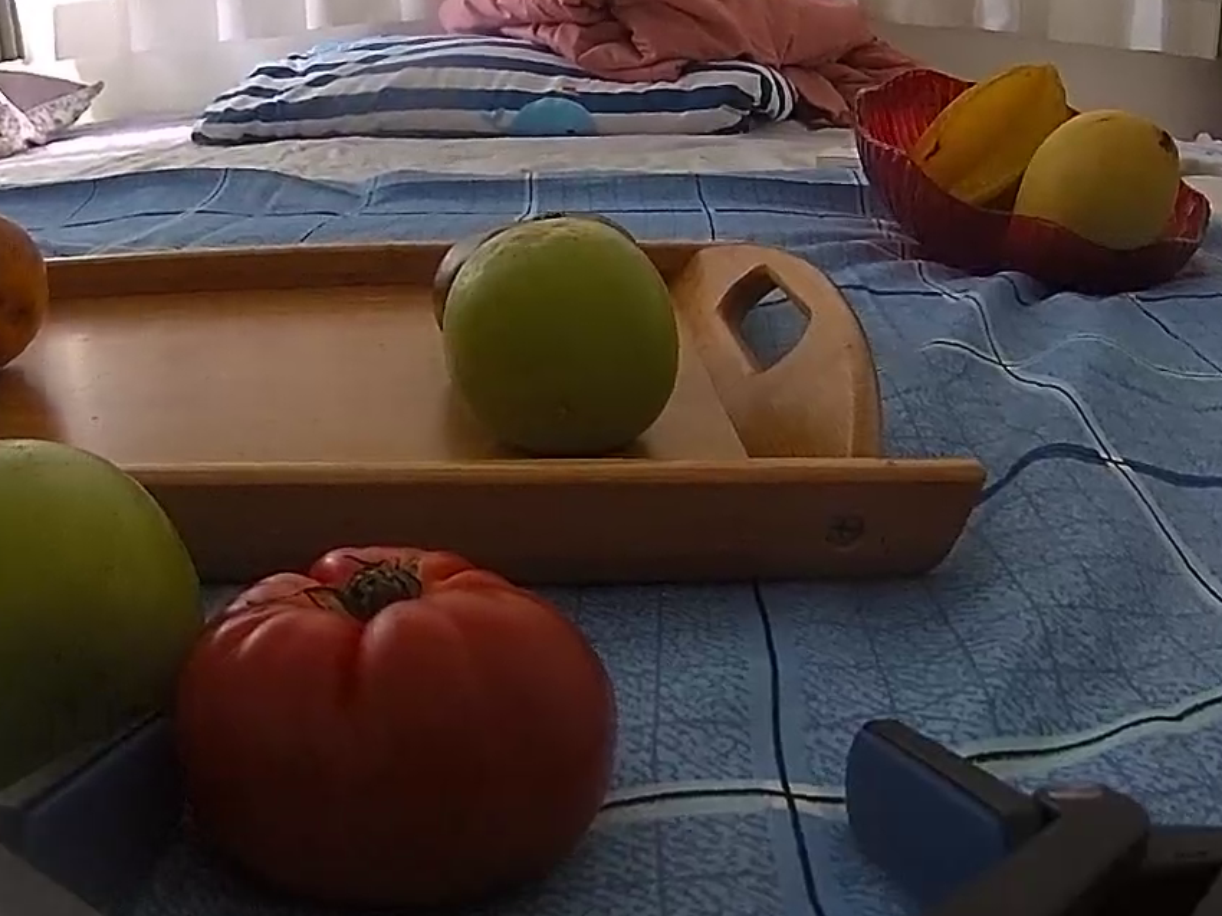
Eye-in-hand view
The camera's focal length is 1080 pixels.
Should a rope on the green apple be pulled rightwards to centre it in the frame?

yes

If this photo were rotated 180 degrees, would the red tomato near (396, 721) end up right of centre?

yes

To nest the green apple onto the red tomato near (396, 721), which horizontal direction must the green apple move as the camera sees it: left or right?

right

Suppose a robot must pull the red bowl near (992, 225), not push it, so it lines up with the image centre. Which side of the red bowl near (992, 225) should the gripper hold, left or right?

left

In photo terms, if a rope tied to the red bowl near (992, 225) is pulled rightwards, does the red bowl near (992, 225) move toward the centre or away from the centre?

away from the centre

